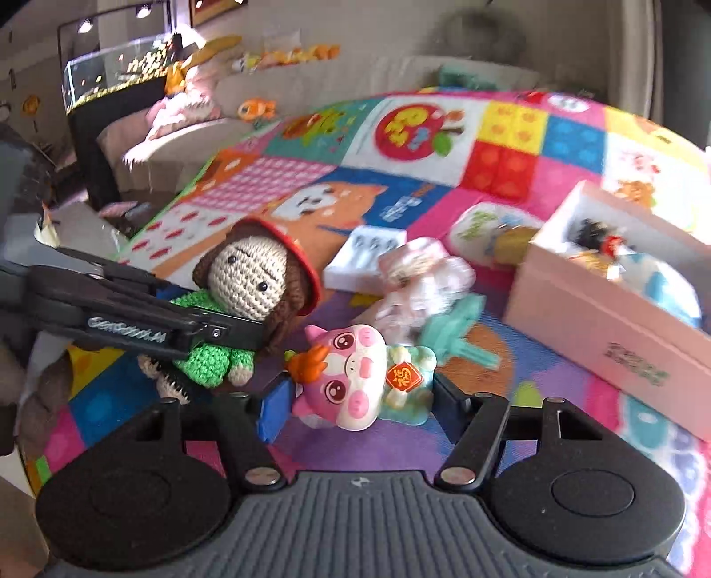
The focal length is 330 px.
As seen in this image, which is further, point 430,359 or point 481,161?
point 481,161

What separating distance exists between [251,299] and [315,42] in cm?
175.7

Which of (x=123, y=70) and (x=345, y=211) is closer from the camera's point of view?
(x=345, y=211)

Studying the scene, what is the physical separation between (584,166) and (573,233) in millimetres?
160

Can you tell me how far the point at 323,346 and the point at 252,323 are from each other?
0.074 meters

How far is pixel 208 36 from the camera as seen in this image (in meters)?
1.630

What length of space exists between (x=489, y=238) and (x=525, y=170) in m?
0.173

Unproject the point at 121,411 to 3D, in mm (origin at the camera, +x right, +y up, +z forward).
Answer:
(-162, -76, 171)

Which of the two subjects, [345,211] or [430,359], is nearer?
[430,359]

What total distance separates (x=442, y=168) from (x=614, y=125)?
0.313 metres

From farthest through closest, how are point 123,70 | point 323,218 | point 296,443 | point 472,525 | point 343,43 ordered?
point 123,70 → point 343,43 → point 323,218 → point 296,443 → point 472,525

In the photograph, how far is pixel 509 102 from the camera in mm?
433

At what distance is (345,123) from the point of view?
53.6 centimetres

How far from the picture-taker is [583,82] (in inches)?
29.25

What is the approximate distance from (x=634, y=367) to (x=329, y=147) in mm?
538

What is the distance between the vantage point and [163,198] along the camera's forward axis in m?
1.267

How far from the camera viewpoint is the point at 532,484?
51 millimetres

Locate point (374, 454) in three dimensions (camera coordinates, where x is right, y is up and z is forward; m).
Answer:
(0.007, -0.080, 0.158)

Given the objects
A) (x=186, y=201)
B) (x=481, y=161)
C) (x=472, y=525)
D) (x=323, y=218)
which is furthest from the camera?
(x=186, y=201)

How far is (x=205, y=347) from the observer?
157 mm

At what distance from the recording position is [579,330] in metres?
0.171

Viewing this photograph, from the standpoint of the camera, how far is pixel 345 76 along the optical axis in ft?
3.826

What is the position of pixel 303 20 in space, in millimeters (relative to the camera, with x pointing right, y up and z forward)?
(-308, 1480, 1273)
